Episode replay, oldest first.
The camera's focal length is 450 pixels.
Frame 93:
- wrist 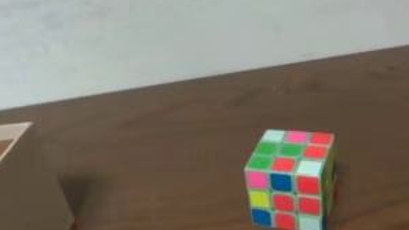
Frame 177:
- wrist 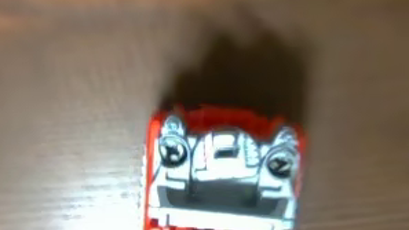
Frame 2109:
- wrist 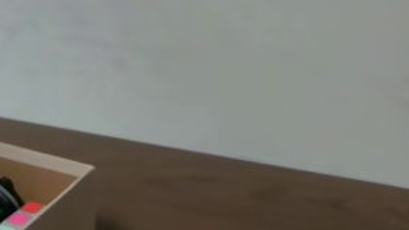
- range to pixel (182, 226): 47.9 cm
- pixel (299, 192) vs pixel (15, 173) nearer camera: pixel (15, 173)
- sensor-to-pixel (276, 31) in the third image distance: 58.1 cm
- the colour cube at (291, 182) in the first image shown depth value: 30.9 cm
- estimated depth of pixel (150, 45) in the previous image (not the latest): 21.2 cm
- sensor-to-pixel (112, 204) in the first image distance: 40.5 cm
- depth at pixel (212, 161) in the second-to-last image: 16.2 cm
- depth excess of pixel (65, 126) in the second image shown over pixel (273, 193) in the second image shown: 5.8 cm
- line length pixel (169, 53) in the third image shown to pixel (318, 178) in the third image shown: 27.0 cm
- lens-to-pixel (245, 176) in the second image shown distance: 16.3 cm
